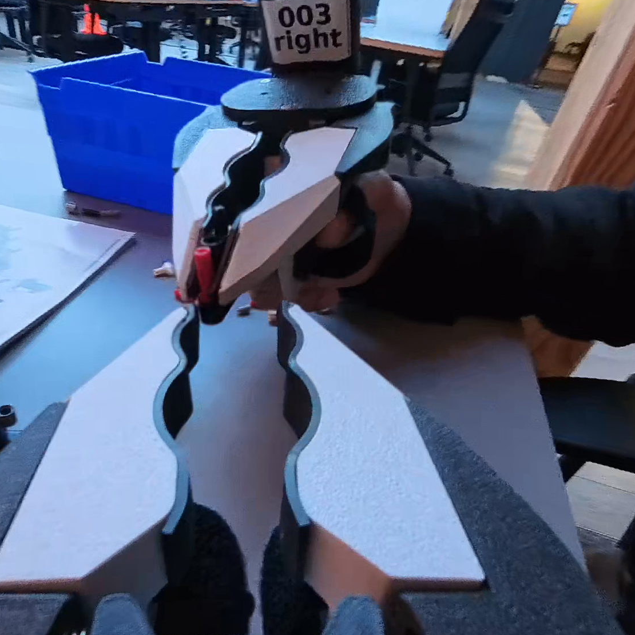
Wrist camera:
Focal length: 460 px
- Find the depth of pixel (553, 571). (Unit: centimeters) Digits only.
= 6.8
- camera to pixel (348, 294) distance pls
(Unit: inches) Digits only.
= 14.6
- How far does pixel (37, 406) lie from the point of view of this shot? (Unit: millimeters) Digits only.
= 215
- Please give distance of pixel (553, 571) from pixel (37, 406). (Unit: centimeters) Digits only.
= 23.1
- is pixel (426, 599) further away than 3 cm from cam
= yes
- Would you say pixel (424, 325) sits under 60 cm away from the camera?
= yes
